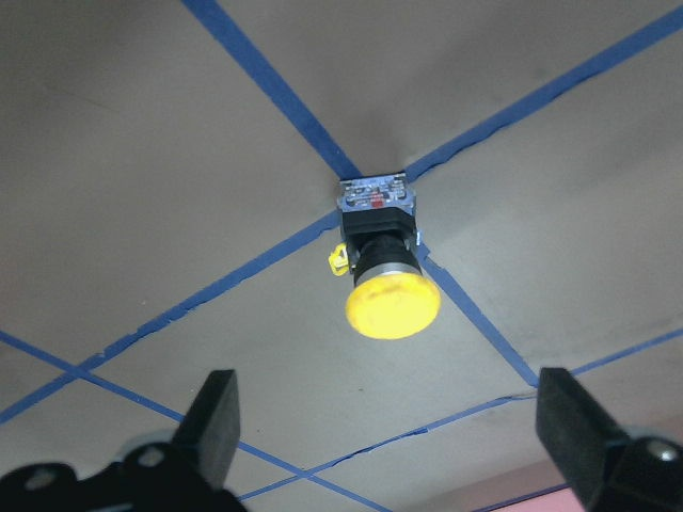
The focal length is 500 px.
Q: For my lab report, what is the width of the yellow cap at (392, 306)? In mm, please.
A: ~37 mm
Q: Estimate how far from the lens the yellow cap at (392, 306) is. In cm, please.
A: ~19.7 cm
